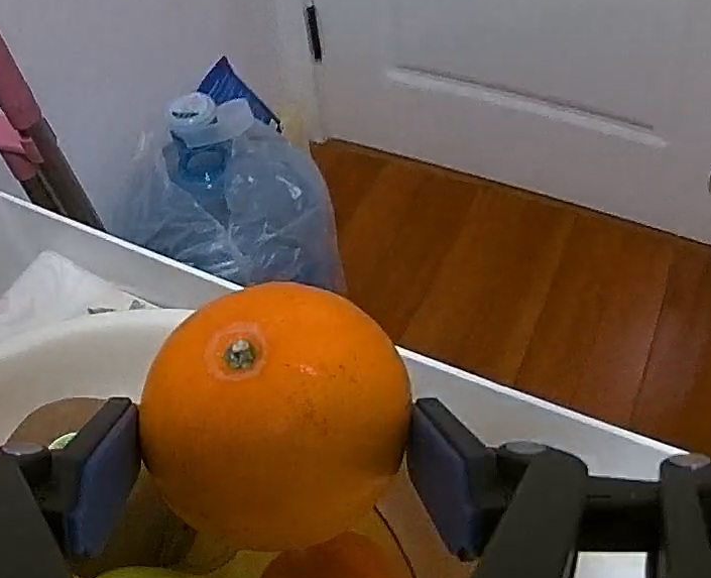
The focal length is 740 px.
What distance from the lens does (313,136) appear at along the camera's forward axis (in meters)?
1.435

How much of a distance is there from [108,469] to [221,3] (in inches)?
43.07

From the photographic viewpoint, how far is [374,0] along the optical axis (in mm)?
1147

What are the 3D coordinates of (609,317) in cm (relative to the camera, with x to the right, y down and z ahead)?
(40.4, 4.8, 114.9)

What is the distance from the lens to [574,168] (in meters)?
1.229

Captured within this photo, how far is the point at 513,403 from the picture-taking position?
7.64 inches

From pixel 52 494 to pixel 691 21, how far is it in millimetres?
1045

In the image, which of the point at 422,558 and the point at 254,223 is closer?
the point at 422,558

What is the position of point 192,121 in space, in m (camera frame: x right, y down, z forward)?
(-0.170, -0.175, 0.763)

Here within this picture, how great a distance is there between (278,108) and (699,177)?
0.752 meters

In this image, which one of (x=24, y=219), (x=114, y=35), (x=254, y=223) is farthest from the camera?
(x=114, y=35)

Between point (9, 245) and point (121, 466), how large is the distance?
0.174 m

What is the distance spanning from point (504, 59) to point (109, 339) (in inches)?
40.55

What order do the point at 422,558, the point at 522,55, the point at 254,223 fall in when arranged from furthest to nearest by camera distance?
the point at 522,55
the point at 254,223
the point at 422,558

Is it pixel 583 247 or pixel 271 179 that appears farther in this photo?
pixel 583 247

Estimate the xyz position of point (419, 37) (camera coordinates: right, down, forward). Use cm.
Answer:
(10.8, -40.2, 116.8)

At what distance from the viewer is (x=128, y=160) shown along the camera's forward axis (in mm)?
1016

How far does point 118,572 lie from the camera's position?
15.6cm

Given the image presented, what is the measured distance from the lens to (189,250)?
0.800 m

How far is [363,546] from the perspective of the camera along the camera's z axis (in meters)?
0.173

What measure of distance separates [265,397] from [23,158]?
0.374 m

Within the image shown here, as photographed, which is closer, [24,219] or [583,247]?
[24,219]

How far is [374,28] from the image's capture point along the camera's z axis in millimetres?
1192
